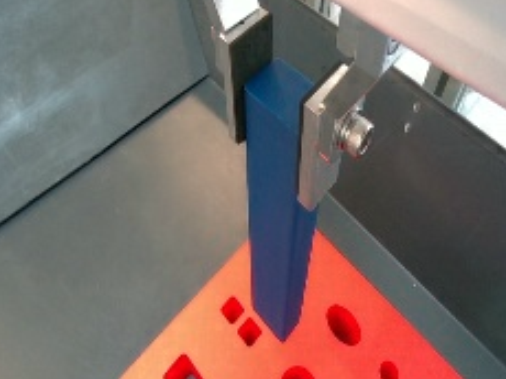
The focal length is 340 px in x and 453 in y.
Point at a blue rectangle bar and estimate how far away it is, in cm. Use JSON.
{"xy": [280, 232], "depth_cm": 17.0}
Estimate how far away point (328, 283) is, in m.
0.359
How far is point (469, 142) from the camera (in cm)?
33.4
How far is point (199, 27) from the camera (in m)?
0.558
